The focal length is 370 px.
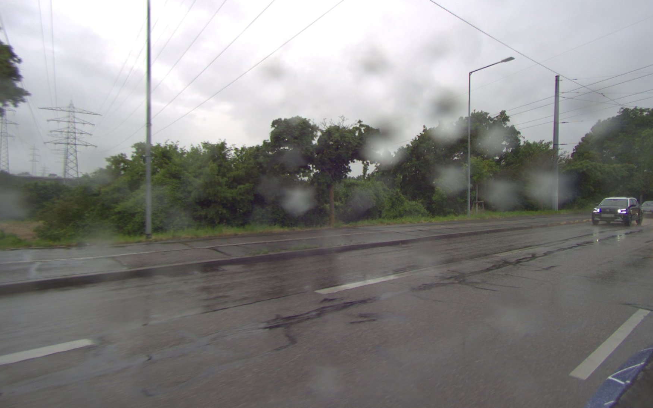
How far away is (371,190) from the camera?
20.5 m

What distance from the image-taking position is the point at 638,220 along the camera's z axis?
71.8 ft

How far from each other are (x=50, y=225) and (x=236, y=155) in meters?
7.96

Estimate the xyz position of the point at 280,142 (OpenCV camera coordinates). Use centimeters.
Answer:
(-170, -218, 1353)

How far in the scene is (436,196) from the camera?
27066 mm

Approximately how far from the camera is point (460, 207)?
2771cm

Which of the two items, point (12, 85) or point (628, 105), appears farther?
point (628, 105)

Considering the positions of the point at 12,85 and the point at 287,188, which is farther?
the point at 287,188

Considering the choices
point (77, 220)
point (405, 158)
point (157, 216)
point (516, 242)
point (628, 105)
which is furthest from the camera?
point (628, 105)

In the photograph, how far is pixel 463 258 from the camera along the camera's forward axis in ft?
29.5

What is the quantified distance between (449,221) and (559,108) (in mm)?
20702

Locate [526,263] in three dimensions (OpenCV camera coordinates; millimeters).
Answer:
(4475, 1286, 8366)

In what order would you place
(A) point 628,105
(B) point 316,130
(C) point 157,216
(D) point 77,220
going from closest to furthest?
(C) point 157,216 → (B) point 316,130 → (D) point 77,220 → (A) point 628,105

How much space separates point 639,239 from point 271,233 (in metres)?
13.1

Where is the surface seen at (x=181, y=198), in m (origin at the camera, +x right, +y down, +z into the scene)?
(-5.40, -0.21, 13.74)

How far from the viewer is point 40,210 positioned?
15.5 metres

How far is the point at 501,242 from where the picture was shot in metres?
12.2

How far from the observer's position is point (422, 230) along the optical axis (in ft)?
46.2

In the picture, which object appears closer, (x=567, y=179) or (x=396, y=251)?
(x=396, y=251)

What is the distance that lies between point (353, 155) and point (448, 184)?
1393cm

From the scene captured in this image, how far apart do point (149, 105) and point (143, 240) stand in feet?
11.7

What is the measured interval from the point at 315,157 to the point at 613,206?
1835 centimetres

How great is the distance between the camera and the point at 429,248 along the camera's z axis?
10.7m
